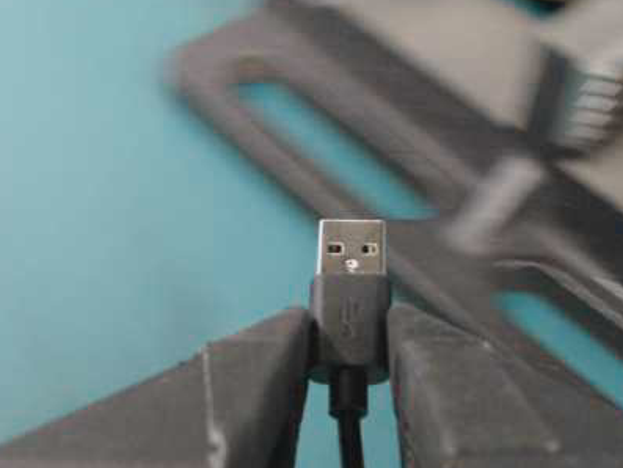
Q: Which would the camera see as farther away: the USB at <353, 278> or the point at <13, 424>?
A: The point at <13, 424>.
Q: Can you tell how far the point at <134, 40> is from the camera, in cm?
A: 28.2 centimeters.
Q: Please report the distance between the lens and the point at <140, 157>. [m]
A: 0.251 meters.
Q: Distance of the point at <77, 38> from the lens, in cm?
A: 28.1 centimeters.
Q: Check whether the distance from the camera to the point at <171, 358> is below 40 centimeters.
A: Yep.
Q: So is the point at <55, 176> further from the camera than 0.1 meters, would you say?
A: Yep.
